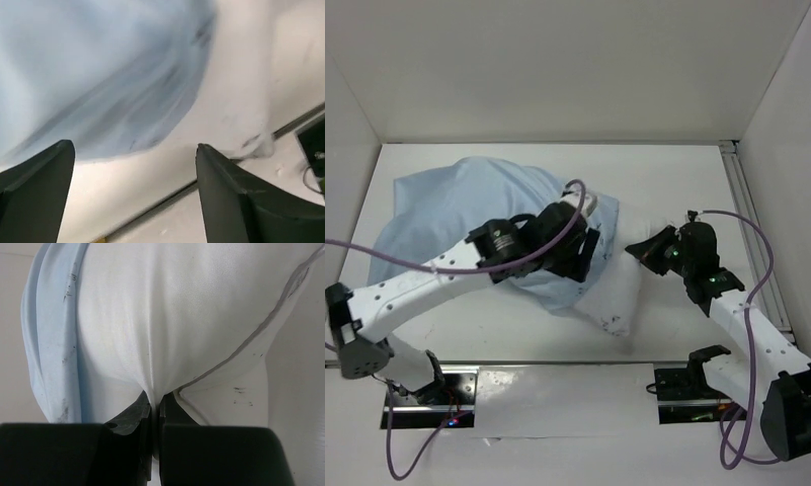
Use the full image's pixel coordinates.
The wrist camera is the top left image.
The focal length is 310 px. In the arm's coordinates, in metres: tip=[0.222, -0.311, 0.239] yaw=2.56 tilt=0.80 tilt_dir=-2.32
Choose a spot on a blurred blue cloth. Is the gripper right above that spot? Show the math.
Blurred blue cloth: pixel (36, 25)
Spot straight below the gripper: (120, 127)
Gap right in the image ~ -0.052 m
Gap up in the image ~ 0.065 m
Image right, in the arm's axes = (cos(yaw), sin(yaw)) = (cos(2.56), sin(2.56)) = (-0.836, 0.549)
Image up, in the arm's axes = (-sin(yaw), cos(yaw)) = (-0.549, -0.836)
Move = gap right * image right + gap up * image up = -0.052 * (-0.836, 0.549) + 0.065 * (-0.549, -0.836) = (0.008, -0.083) m
Target = tip + move = (0.222, -0.311) + (0.008, -0.083) = (0.230, -0.394) m
Length of the move = sqrt(0.008**2 + (-0.083)**2) = 0.083 m
Lined up (within 0.02 m)? 0.083 >= 0.02, so no
